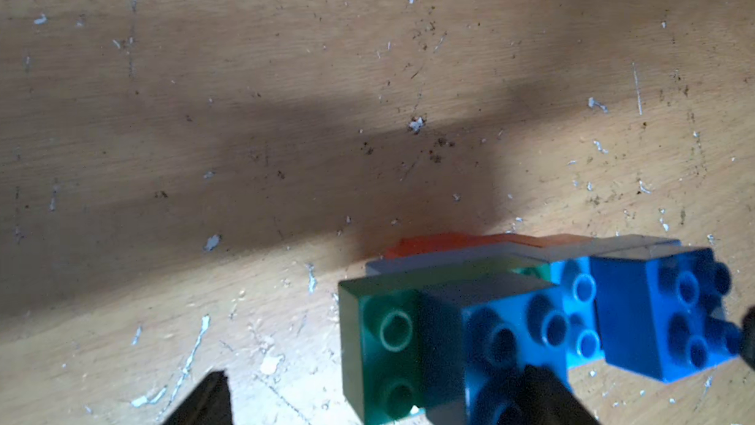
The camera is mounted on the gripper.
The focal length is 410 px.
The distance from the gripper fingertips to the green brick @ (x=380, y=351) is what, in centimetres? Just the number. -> 0.9
